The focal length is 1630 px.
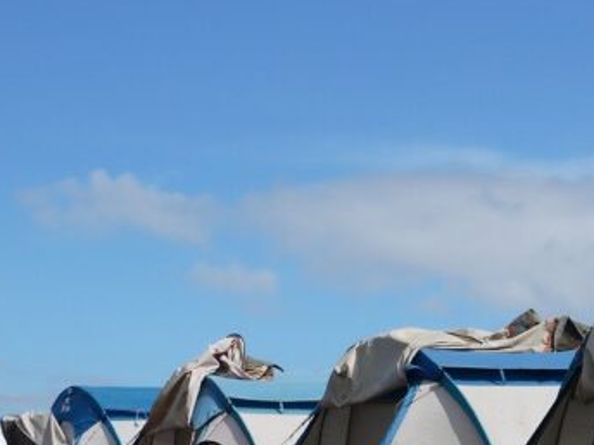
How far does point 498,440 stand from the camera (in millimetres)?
8802

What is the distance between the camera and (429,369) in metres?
9.07

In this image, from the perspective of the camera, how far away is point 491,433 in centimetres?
881

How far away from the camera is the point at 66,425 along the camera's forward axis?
590 inches

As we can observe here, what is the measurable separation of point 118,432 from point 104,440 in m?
0.16

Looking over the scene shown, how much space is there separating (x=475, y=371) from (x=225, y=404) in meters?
3.17

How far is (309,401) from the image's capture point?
12.0 m

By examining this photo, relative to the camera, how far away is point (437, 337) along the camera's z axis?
9357 millimetres

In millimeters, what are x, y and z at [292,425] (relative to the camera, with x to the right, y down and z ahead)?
(-31, 1474, 11799)

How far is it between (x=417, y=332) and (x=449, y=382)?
56 centimetres

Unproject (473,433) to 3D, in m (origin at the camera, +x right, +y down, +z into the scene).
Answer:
(0.96, 1.15, 8.85)

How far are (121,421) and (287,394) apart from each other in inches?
110

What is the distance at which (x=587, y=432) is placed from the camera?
8.13 metres

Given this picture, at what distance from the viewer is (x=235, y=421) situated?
1173cm

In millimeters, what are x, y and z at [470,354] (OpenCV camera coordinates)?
(979, 745, 9191)

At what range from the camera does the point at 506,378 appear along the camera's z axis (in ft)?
30.1
